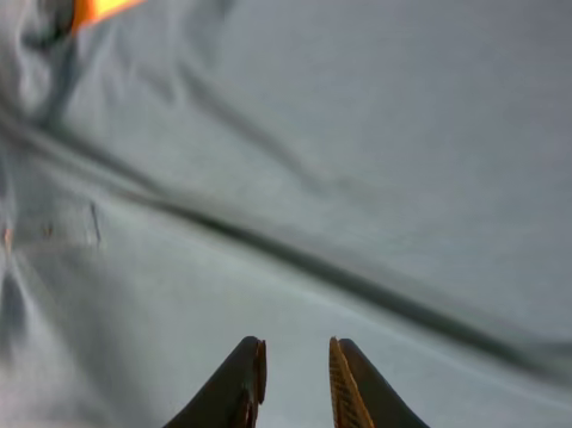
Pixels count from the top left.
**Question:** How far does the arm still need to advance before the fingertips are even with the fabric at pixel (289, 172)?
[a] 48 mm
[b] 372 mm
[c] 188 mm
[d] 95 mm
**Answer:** [c]

